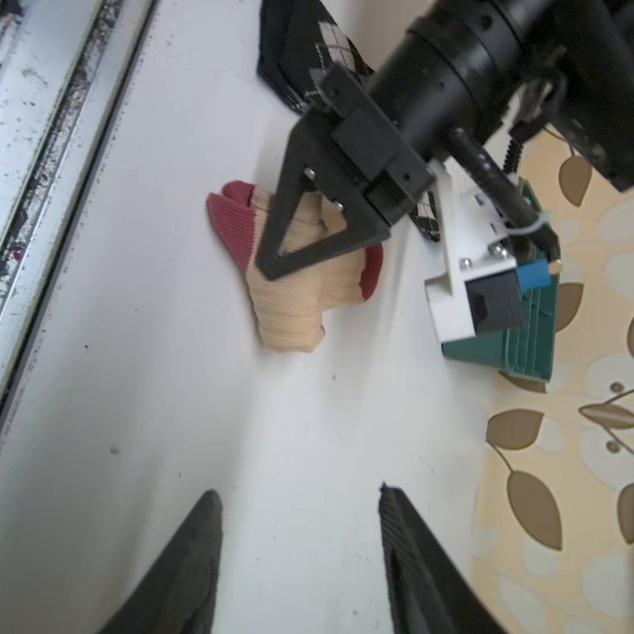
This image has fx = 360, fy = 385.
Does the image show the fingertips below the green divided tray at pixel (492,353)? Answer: Yes.
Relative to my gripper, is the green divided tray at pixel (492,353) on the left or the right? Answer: Should be right.
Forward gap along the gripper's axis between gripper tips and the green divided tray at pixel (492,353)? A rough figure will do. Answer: 30cm along the approach axis.
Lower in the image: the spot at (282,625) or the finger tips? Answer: The spot at (282,625) is lower in the image.
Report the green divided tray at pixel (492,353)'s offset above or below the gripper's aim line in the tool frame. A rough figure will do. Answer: It's 16cm down.
